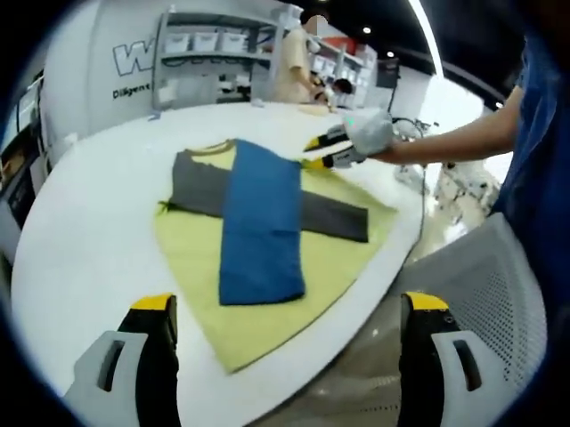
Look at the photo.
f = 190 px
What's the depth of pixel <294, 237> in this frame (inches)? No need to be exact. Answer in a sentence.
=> Pixel <294, 237> has a depth from the camera of 10 in.
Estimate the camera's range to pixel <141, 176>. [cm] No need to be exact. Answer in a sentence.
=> The distance between the lens and pixel <141, 176> is 30 cm.
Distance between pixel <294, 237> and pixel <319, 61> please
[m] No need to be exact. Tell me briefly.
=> Straight-line distance, pixel <294, 237> to pixel <319, 61>: 3.53 m.
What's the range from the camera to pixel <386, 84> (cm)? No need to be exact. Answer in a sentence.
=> Pixel <386, 84> is at a depth of 155 cm.
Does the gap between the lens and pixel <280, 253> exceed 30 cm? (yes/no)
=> No
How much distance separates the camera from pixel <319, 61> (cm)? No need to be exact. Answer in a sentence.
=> From the viewpoint of this photo, pixel <319, 61> is 249 cm away.
